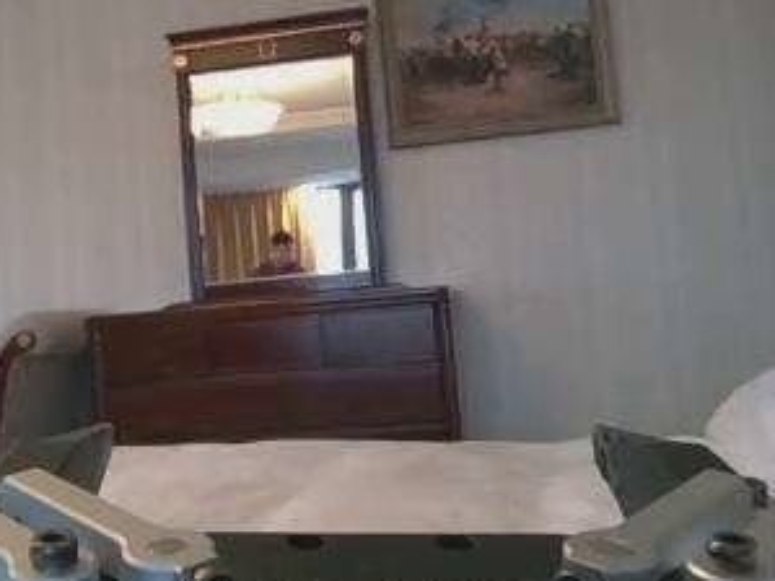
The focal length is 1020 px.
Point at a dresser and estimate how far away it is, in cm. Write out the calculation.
Position in the image: (327, 361)
Edges: (95, 367), (452, 361)
Span in pixels = √((452 − 95)² + (367 − 361)²) = 357 px
True span ≈ 110.0 cm
Depth = focal length × true span / span in pixels = 1020 × 110.0 / 357 = 314.3 cm
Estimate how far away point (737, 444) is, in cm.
125.6
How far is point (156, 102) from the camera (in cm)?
364.9
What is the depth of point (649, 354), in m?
3.269
